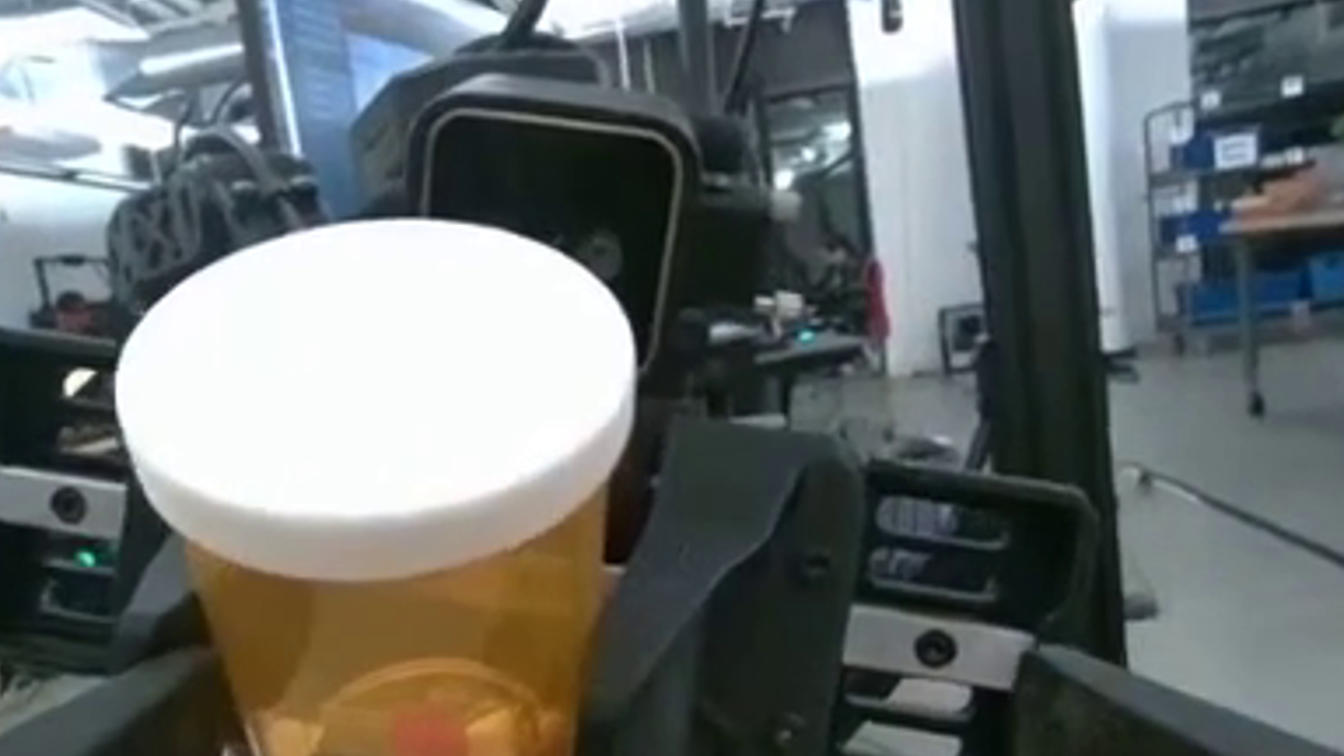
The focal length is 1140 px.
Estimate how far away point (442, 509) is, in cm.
9.1
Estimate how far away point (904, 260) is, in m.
5.187
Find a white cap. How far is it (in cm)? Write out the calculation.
Position in the image: (379, 372)
Opposite edges: (117, 400), (631, 400)
Apparent span = 631 - 117 = 514 px
Physical span ≈ 4.4 cm
Depth = focal length * physical span / apparent span = 1140 * 4.4 / 514 = 9.8 cm
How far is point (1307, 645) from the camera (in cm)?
283.3
